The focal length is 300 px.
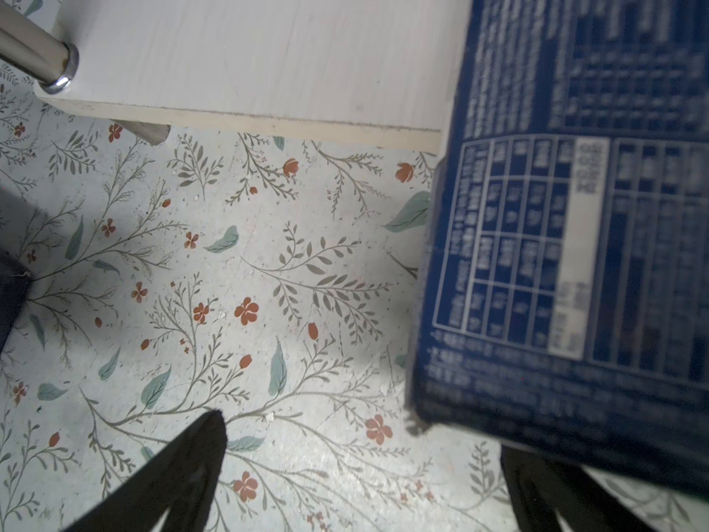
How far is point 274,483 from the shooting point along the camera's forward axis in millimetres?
176

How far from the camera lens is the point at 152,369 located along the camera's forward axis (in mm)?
212

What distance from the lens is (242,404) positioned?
18.9cm

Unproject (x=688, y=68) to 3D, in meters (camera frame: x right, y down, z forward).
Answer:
(0.069, -0.038, 0.058)

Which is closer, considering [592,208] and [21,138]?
[592,208]

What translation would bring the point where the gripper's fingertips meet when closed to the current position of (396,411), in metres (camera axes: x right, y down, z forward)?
(0.019, 0.024, 0.066)

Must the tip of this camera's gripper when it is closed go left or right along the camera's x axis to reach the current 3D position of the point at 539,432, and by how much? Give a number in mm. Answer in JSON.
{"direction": "right", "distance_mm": 32}

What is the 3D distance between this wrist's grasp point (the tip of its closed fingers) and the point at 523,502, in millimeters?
47

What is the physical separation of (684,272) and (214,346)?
218 mm

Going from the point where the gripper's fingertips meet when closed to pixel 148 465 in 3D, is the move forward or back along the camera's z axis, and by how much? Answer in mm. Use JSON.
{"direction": "back", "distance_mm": 22}

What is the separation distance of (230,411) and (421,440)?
11.7cm

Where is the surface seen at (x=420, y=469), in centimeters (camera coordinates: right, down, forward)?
(3.5, 9.8, 15.4)

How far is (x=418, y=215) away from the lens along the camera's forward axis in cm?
17.3

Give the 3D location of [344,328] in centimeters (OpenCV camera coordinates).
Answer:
(-0.6, 3.4, 17.7)

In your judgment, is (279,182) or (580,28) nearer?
(580,28)

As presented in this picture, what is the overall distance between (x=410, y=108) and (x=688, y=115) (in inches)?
3.09

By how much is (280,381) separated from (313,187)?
11.5 cm

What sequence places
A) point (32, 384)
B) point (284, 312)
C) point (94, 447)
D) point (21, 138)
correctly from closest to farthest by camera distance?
point (284, 312), point (94, 447), point (32, 384), point (21, 138)

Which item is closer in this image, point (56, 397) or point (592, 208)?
point (592, 208)

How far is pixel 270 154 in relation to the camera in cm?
20.8

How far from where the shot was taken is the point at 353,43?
125mm

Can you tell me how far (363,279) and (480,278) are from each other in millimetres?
116

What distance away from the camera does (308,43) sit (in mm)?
132

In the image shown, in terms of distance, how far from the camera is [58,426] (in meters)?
0.229

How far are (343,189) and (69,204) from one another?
0.244 meters

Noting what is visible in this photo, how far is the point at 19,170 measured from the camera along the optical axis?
0.287 m

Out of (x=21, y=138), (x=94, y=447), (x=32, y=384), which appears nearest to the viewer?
(x=94, y=447)
